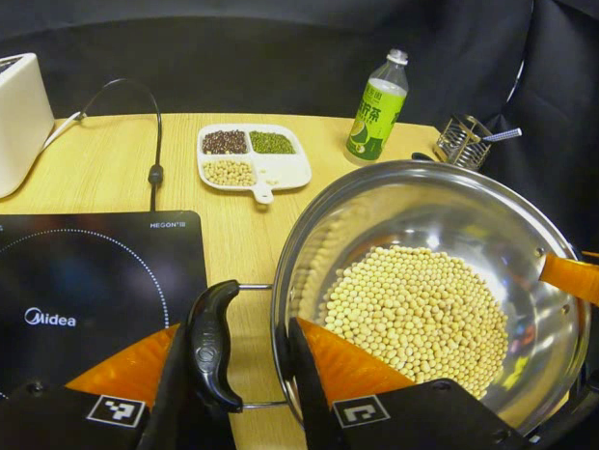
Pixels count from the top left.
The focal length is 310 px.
Query: Find the depth of the spot at (373, 79). Use centimetres. No need to be exact. Just the number.
Result: 38
Query: Camera distance of the black induction cooktop at (68, 295) (centimetres)? No need to be exact. Just the number.
Result: 19
Query: Estimate, in the real 3D scene, the distance from the spot at (373, 79) to the black induction cooktop at (68, 295). Use centimetres. No need to be exact. Just the number.
Result: 45
Query: Am I right that the spot at (390, 105) is closer to the camera than the round steel pot at (464, 218), or not? Yes or no?
Result: No.
